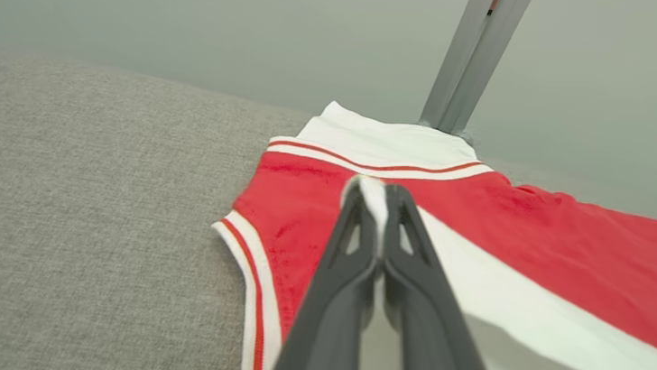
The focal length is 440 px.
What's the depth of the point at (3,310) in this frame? 16.2 cm.
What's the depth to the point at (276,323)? 17.4 cm.
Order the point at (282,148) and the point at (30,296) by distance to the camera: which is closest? The point at (30,296).
